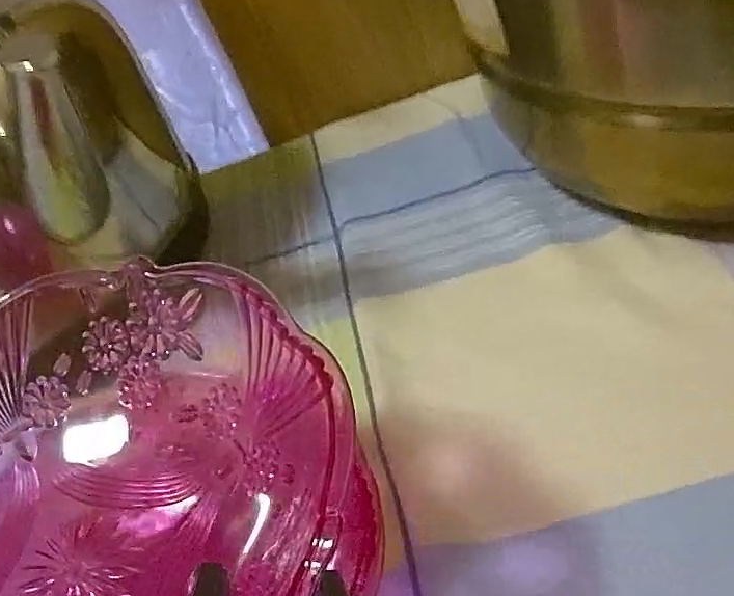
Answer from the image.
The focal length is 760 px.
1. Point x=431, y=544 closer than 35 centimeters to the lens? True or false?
True
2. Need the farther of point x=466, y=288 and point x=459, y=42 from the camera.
point x=459, y=42
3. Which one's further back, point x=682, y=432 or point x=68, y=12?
point x=68, y=12
